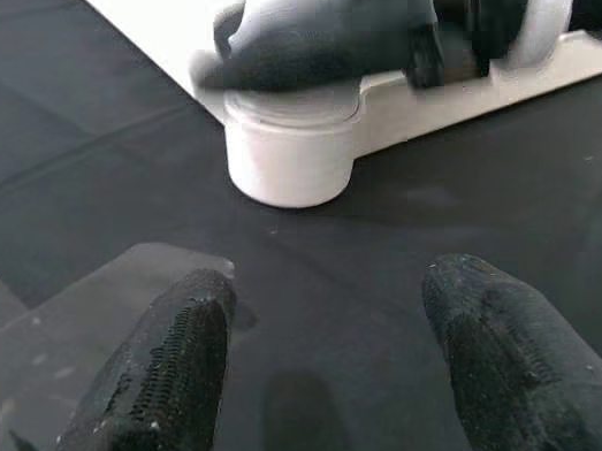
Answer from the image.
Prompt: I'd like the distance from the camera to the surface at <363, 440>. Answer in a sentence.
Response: In this image, the depth of the surface at <363, 440> is roughly 13.5 cm.

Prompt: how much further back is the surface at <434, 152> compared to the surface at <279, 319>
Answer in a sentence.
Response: Relative to the surface at <279, 319>, the surface at <434, 152> is further back by 9.6 cm.

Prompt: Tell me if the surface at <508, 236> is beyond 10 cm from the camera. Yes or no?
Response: Yes.

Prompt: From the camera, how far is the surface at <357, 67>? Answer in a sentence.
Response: The camera is separated from the surface at <357, 67> by 14.9 cm.

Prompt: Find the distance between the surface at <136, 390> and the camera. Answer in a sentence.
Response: The depth at the surface at <136, 390> is 6.4 cm.

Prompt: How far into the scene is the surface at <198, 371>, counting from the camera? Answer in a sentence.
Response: The picture puts the surface at <198, 371> at a depth of 7.2 cm.

